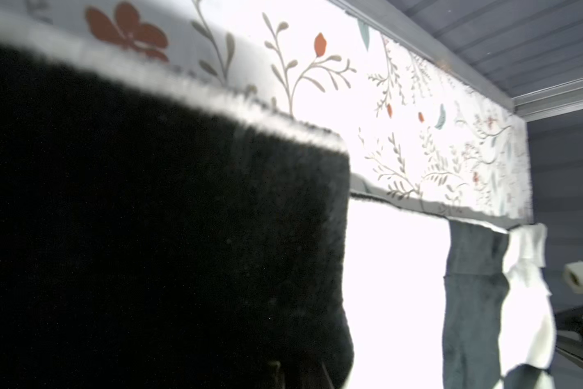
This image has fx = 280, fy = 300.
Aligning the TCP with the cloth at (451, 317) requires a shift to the right.
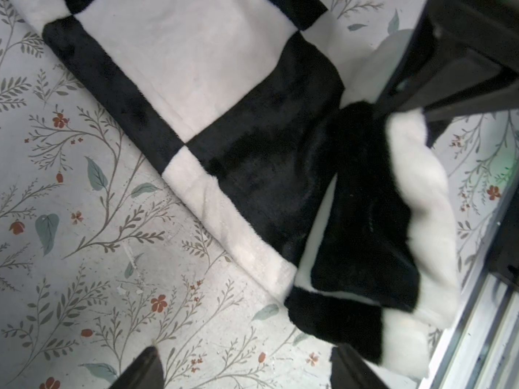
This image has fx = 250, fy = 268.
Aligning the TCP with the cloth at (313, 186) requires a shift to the right.
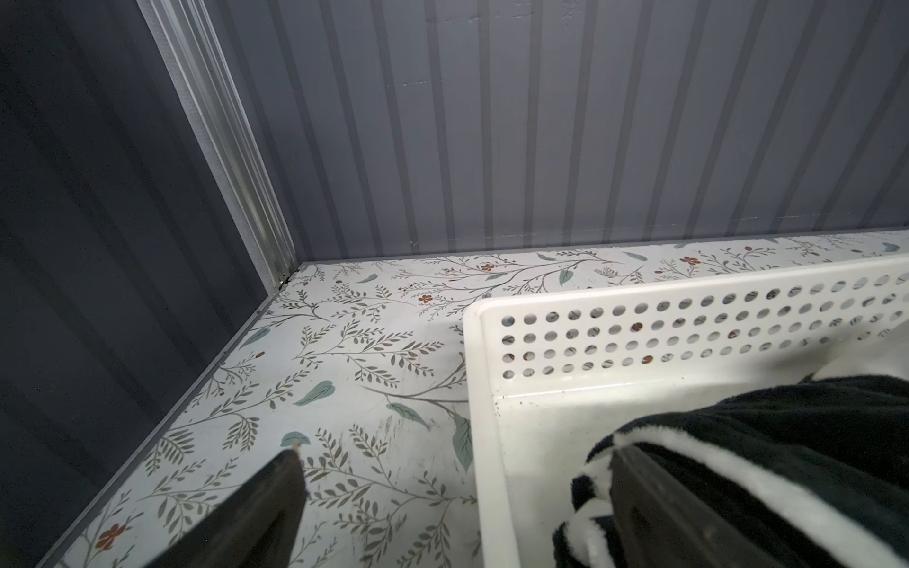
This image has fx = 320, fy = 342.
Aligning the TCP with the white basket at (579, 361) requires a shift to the right.
